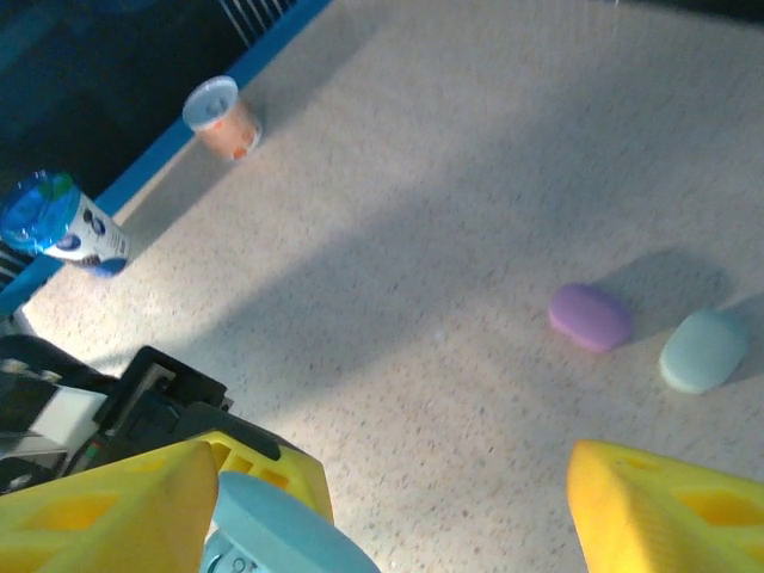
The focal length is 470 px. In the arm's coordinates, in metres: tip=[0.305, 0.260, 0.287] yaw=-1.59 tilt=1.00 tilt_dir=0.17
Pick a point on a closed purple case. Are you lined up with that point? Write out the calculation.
Closed purple case: at (590, 316)
Spot straight below the gripper: (500, 529)
Gap right in the picture ≈ 0.083 m
Gap up in the picture ≈ 0.138 m
Picture right, in the arm's axes = (cos(yaw), sin(yaw)) = (cos(-1.59), sin(-1.59)) = (-0.019, -1.000)
Picture up, in the arm's axes = (-sin(yaw), cos(yaw)) = (1.000, -0.019)
Move = gap right × picture right + gap up × picture up = 0.083 × (-0.019, -1.000) + 0.138 × (1.000, -0.019) = (0.136, -0.086) m
Target = tip + move = (0.305, 0.260) + (0.136, -0.086) = (0.441, 0.174) m
Distance to move = √(0.136² + (-0.086)²) = 0.161 m
Lined up (within 0.02 m)? 0.161 ≥ 0.02, so no
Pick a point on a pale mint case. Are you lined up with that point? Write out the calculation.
Pale mint case: at (704, 350)
Spot straight below the gripper: (500, 529)
Gap right in the picture ≈ 0.148 m
Gap up in the picture ≈ 0.103 m
Picture right, in the arm's axes = (cos(yaw), sin(yaw)) = (cos(-1.59), sin(-1.59)) = (-0.019, -1.000)
Picture up, in the arm's axes = (-sin(yaw), cos(yaw)) = (1.000, -0.019)
Move = gap right × picture right + gap up × picture up = 0.148 × (-0.019, -1.000) + 0.103 × (1.000, -0.019) = (0.100, -0.150) m
Target = tip + move = (0.305, 0.260) + (0.100, -0.150) = (0.405, 0.110) m
Distance to move = √(0.100² + (-0.150)²) = 0.180 m
Lined up (within 0.02 m)? 0.180 ≥ 0.02, so no
